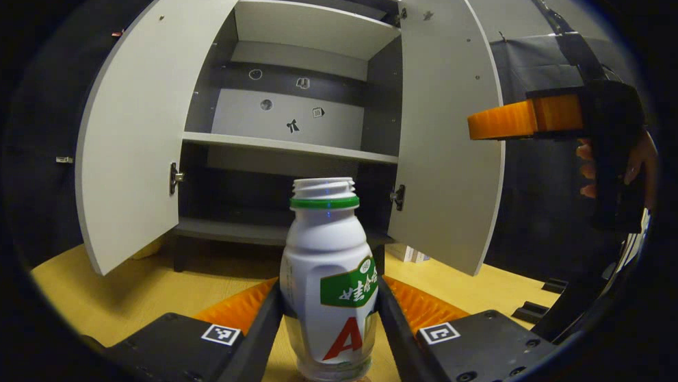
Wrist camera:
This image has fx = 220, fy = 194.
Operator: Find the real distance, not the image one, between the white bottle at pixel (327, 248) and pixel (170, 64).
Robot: 35.5 cm
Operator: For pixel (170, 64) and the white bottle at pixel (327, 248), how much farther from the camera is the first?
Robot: 9.1 cm
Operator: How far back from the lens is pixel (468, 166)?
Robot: 28.9 cm
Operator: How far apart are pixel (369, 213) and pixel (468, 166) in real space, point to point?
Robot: 35.8 cm
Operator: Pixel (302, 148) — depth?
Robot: 40.3 cm
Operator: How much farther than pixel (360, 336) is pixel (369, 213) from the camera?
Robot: 50.4 cm
